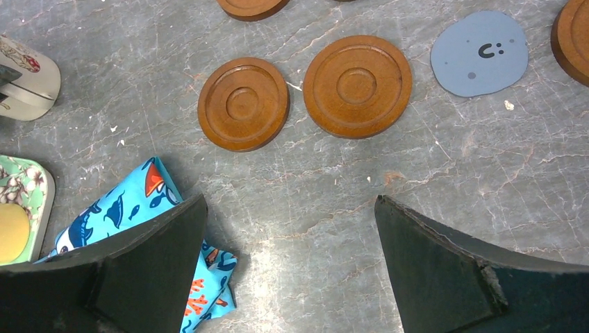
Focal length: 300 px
**Estimate how far from the lens pixel (162,169) is. (in centimeters) Round it. Don't use digits.**
Thirty-five centimetres.

**Depth-wise, pixel (365,205) or pixel (496,300): which comes first?**
Pixel (496,300).

**Verify: pixel (511,201) has smaller depth from the camera than pixel (73,238).**
Yes.

**From where this photo was taken, how far away is pixel (303,277)? (in centimeters) Round it. Don't use digits.**
Thirty centimetres.

**Checking: how far is pixel (394,117) from my camera right now? (in centimeters) Round it. Don't use digits.**
Twenty-nine centimetres.

